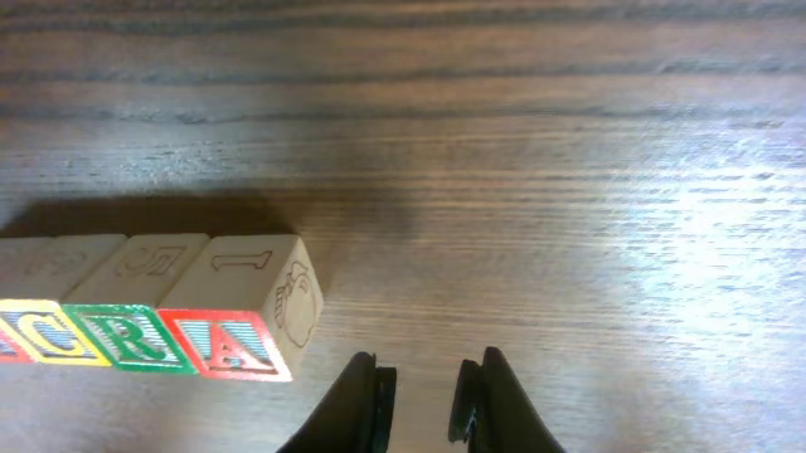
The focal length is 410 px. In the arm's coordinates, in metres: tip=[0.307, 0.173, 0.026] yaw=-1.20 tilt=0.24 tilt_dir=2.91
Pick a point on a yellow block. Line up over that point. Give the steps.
Yellow block: at (43, 316)
Where the gripper would land: (416, 270)
Error right in the image ~ -0.100 m
Error up in the image ~ -0.002 m
Image right, in the arm's axes = (cos(yaw), sin(yaw)) = (cos(-1.20), sin(-1.20)) = (0.362, -0.932)
Image up, in the arm's axes = (-sin(yaw), cos(yaw)) = (0.932, 0.362)
Move = error right * image right + error up * image up = -0.100 * (0.362, -0.932) + (-0.002) * (0.932, 0.362) = (-0.038, 0.092) m
New position = tip + move = (0.307, 0.173) + (-0.038, 0.092) = (0.269, 0.265) m
Distance to move = sqrt((-0.038)**2 + 0.092**2) = 0.100 m
Lined up already (within 0.02 m)? 0.100 >= 0.02, so no
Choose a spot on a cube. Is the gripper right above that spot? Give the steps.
Cube: at (52, 271)
Where the gripper would land: (416, 270)
Error right in the image ~ -0.105 m
Error up in the image ~ 0.004 m
Image right, in the arm's axes = (cos(yaw), sin(yaw)) = (cos(-1.20), sin(-1.20)) = (0.362, -0.932)
Image up, in the arm's axes = (-sin(yaw), cos(yaw)) = (0.932, 0.362)
Move = error right * image right + error up * image up = -0.105 * (0.362, -0.932) + 0.004 * (0.932, 0.362) = (-0.034, 0.099) m
New position = tip + move = (0.307, 0.173) + (-0.034, 0.099) = (0.273, 0.272) m
Distance to move = sqrt((-0.034)**2 + 0.099**2) = 0.105 m
Lined up (within 0.02 m)? 0.105 >= 0.02, so no
